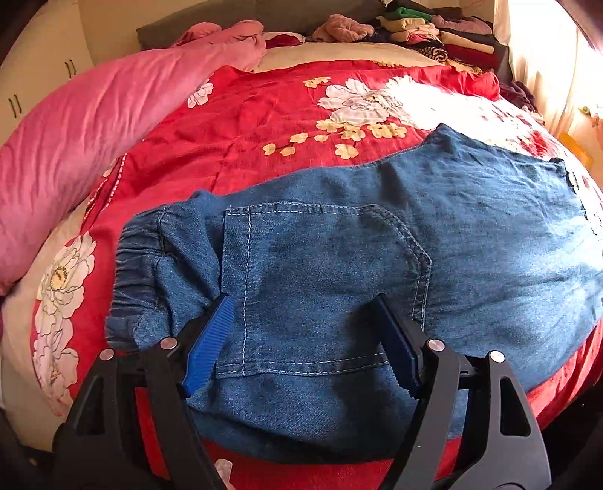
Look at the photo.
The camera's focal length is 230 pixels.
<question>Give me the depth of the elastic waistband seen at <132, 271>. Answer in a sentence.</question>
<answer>It's roughly 3.7 inches from the lens.</answer>
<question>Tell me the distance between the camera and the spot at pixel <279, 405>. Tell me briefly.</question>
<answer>Approximately 3.2 inches.</answer>
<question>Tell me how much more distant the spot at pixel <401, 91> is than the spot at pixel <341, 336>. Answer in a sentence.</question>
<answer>It's 7.9 inches farther away.</answer>
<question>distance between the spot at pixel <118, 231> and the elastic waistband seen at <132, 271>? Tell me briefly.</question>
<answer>Around 4.3 inches.</answer>
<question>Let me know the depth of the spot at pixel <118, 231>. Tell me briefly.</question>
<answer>Depth: 6.5 inches.</answer>
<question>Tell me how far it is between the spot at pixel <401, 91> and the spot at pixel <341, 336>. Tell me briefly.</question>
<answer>Around 15.1 inches.</answer>
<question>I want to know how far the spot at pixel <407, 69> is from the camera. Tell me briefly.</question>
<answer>13.4 inches.</answer>
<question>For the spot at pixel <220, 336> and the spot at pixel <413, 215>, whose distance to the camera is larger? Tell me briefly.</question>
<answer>the spot at pixel <413, 215></answer>
